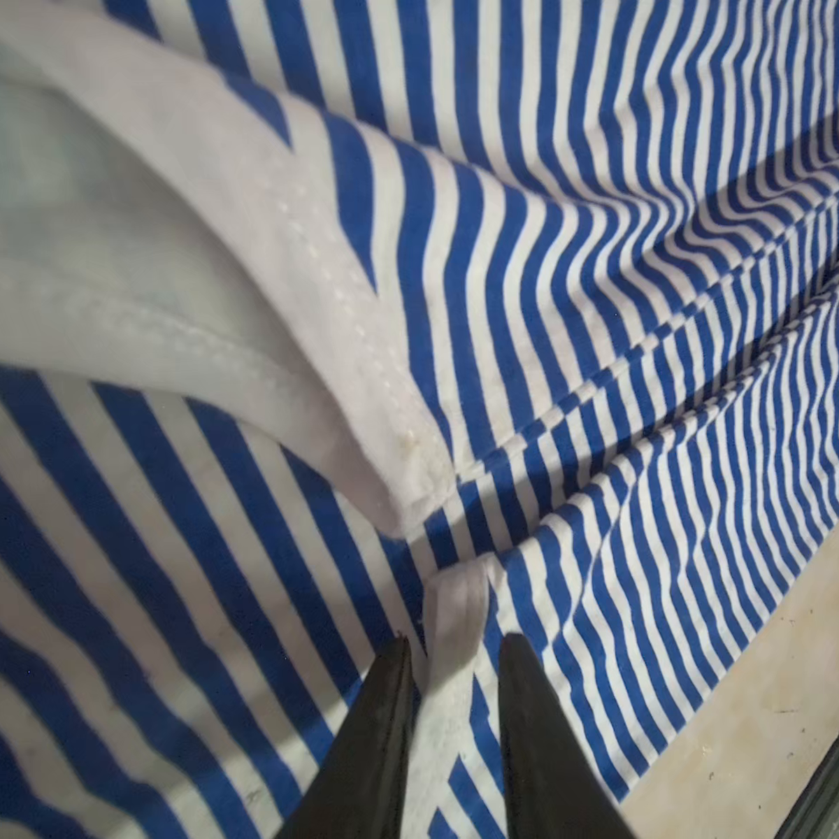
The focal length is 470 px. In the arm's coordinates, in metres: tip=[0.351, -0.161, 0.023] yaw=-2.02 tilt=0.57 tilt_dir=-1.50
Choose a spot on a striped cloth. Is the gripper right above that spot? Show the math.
Striped cloth: at (675, 222)
Spot straight below the gripper: (439, 668)
Offset right in the image: about 0.077 m
Offset up in the image: about 0.089 m
Image right, in the arm's axes = (cos(yaw), sin(yaw)) = (cos(-2.02), sin(-2.02)) = (-0.434, -0.901)
Image up, in the arm's axes = (-sin(yaw), cos(yaw)) = (0.901, -0.434)
Move = offset right * image right + offset up * image up = 0.077 * (-0.434, -0.901) + 0.089 * (0.901, -0.434) = (0.047, -0.108) m
Goal = tip + move = (0.351, -0.161) + (0.047, -0.108) = (0.398, -0.269) m
Distance to move = sqrt(0.047^2 + (-0.108)^2) = 0.118 m
Lined up (within 0.02 m)? 0.118 >= 0.02, so no
